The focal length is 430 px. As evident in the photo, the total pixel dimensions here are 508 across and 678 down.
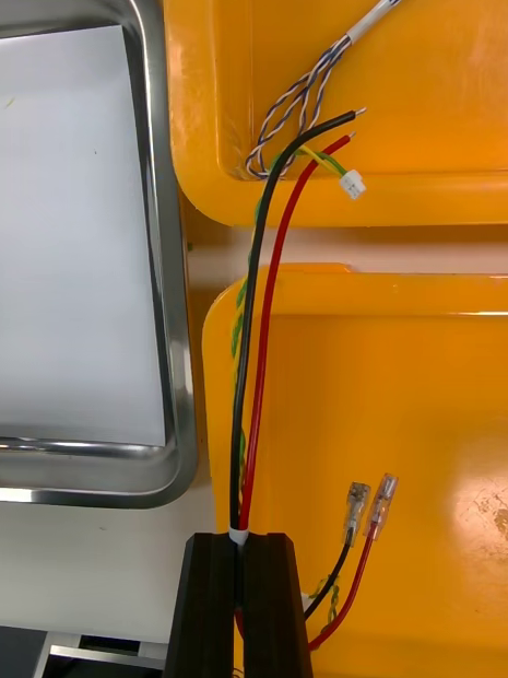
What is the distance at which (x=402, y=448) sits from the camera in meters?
0.24

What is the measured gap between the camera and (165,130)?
0.17m

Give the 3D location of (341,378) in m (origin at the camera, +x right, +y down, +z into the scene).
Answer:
(0.046, 0.021, 0.230)

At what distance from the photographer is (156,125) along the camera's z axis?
17.6 cm

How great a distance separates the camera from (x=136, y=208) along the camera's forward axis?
212 mm

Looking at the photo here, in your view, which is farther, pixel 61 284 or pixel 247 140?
pixel 61 284

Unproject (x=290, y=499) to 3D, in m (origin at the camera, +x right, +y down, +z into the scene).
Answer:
(0.021, 0.095, 0.256)

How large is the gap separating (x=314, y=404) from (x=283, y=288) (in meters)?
0.10

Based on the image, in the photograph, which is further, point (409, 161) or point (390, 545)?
point (390, 545)

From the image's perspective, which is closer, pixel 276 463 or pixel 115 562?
pixel 276 463

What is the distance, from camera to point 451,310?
0.487 ft

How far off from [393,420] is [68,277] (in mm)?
191

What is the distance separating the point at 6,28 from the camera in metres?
0.19

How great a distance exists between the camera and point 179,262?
0.636 ft

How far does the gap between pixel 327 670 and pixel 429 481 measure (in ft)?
0.53

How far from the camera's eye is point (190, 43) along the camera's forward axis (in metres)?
0.13

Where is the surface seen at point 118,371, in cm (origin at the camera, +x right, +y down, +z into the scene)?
(-7.6, 1.8, 24.1)

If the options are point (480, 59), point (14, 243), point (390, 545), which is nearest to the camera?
point (480, 59)

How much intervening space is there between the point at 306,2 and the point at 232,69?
0.06 m

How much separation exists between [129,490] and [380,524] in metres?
0.14

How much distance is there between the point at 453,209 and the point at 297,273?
54mm

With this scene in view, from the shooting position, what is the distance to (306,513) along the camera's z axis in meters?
0.26

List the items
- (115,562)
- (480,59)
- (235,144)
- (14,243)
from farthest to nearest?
(115,562), (14,243), (480,59), (235,144)
